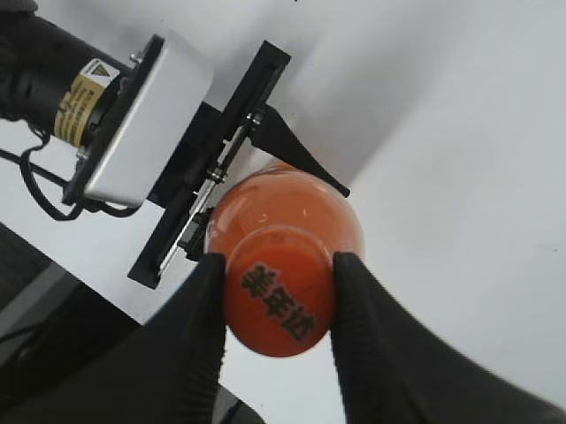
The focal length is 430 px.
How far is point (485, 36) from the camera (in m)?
0.32
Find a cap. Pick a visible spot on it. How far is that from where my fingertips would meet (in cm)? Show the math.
Where the fingertips would meet: pixel (280, 286), depth ≈ 12.1 cm
Cap: pixel (281, 287), depth ≈ 10.6 cm
Ahead = object depth − fingertip depth = 10.6 − 12.1 = -1.5 cm
Right of the fingertips ≈ 0.0 cm
Down from the fingertips ≈ -0.3 cm
Straight-line distance = √(ahead² + right² + down²) = √((-1.5)² + 0.0² + (-0.3)²) = 1.5 cm
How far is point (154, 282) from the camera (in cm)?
26.2
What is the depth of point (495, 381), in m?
0.07
